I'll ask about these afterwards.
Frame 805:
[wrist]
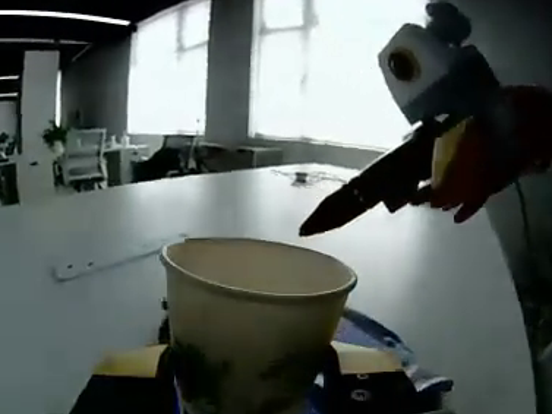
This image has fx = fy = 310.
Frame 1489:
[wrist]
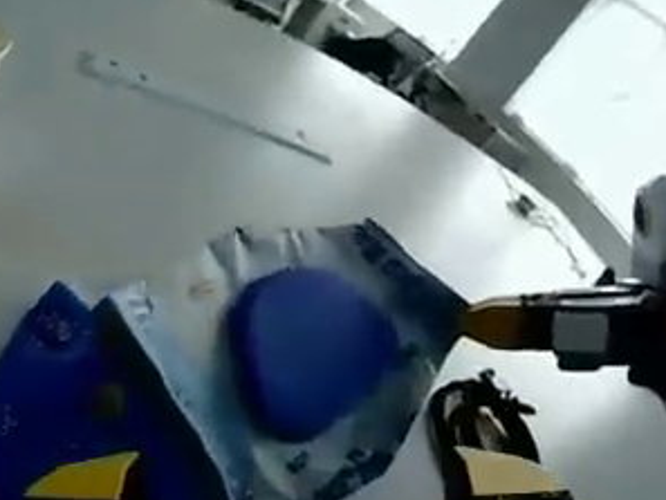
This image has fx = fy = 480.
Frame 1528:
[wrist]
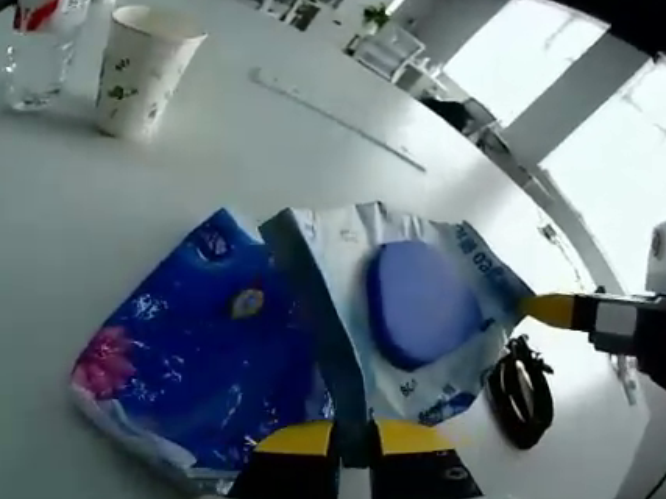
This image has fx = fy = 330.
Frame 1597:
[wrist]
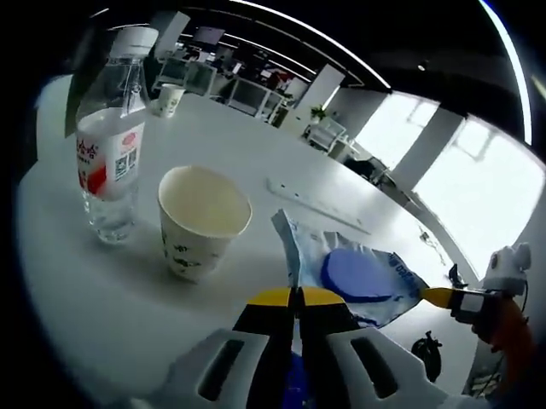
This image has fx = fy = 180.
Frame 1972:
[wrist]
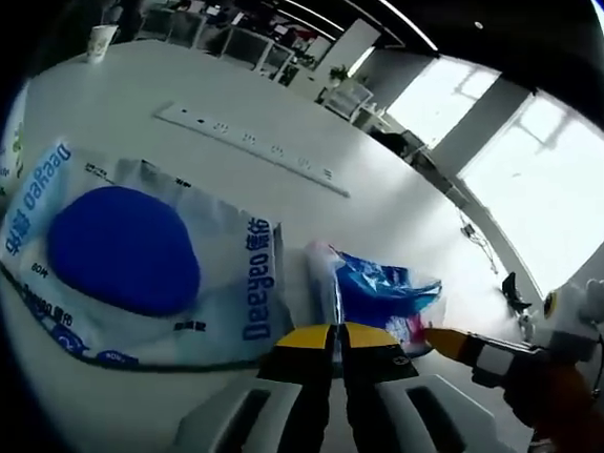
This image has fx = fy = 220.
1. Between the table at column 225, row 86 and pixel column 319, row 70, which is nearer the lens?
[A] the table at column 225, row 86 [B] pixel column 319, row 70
A
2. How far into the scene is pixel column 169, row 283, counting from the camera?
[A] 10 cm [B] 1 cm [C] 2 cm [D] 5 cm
A
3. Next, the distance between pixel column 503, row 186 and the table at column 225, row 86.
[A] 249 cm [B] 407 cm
A
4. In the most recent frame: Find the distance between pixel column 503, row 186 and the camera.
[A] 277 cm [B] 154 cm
B
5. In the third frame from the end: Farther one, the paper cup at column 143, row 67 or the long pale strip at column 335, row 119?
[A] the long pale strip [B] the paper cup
A
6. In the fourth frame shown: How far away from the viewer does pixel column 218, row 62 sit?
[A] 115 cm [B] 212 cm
B
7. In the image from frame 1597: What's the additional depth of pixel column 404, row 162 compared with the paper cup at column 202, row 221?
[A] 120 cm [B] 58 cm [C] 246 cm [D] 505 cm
C
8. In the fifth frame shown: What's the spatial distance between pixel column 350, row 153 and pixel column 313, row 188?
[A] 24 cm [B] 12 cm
A
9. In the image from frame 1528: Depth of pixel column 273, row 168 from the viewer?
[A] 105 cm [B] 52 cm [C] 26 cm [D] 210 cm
C
